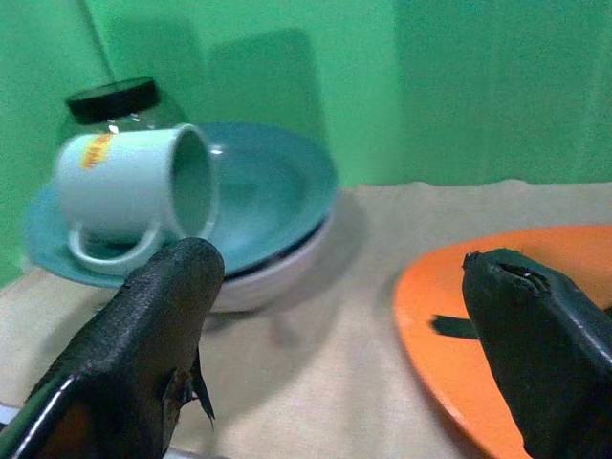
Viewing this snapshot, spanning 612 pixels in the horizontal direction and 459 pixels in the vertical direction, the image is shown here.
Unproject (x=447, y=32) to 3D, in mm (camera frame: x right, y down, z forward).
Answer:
(119, -171, 335)

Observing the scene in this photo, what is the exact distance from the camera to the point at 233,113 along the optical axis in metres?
0.438

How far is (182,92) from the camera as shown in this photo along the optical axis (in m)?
0.444

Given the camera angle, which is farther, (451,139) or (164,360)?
(451,139)

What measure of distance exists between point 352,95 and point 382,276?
0.192 m

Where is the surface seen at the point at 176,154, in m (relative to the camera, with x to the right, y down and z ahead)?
(-0.091, -0.051, 0.264)

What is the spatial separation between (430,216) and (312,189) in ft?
0.448

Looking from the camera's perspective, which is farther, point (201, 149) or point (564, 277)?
point (201, 149)

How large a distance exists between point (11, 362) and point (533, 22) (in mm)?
492

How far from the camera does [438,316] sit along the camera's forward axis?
0.247 metres

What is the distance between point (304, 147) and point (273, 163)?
0.032m

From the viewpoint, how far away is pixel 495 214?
0.347 metres

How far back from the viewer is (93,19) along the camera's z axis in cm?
42.9

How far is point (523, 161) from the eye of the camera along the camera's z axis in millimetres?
372

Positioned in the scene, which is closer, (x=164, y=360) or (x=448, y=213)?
(x=164, y=360)

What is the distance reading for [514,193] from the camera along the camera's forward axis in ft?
1.215

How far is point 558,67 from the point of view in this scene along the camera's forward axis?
0.324m

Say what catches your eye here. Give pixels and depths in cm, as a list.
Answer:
- white bowl (257, 286): 24.6 cm
